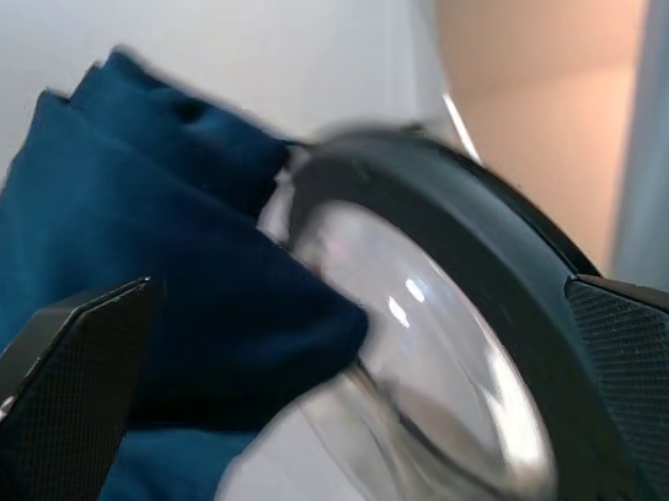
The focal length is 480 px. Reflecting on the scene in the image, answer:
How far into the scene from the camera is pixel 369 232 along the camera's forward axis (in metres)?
0.380

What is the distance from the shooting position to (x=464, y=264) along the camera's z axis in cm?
29.6

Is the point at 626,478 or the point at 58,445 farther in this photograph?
the point at 626,478

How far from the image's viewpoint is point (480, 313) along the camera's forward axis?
308 mm

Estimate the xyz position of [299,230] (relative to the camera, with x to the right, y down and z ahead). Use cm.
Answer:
(-3.5, -2.0, 47.9)

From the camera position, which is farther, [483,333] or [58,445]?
[483,333]

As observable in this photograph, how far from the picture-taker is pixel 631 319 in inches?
3.44

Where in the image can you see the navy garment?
(137, 259)

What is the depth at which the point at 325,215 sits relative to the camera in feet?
1.402

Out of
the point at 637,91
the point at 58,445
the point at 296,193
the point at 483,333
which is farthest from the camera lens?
the point at 296,193

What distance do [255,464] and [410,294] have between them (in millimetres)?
662

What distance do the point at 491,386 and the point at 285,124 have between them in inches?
59.92

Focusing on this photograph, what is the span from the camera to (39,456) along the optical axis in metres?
0.063

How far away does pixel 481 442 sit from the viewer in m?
0.338

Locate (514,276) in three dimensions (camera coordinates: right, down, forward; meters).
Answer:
(0.098, 0.014, 0.267)

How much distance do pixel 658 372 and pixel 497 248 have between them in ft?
0.640

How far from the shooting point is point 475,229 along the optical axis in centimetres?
28.0

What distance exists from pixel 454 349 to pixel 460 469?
0.100 metres

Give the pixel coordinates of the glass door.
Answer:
(444, 322)
